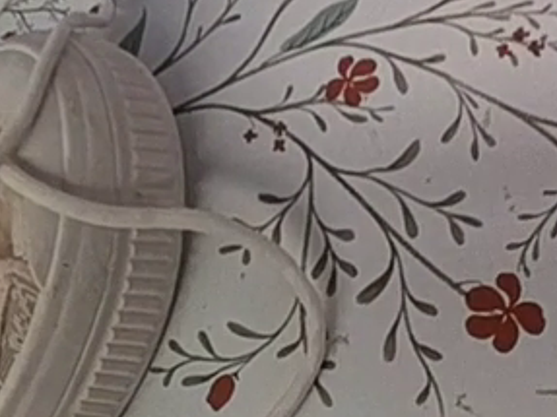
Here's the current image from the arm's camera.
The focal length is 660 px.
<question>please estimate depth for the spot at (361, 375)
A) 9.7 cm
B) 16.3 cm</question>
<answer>B)</answer>
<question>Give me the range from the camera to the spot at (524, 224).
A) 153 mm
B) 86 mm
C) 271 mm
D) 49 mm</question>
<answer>A)</answer>
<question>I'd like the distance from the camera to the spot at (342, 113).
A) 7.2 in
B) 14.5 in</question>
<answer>A)</answer>
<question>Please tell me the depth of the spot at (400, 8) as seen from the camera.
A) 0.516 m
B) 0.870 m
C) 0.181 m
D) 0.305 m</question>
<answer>C)</answer>
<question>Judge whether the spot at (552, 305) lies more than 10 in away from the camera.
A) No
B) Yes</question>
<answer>A)</answer>
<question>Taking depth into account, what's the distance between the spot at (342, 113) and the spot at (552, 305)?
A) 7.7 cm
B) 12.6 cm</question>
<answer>A)</answer>
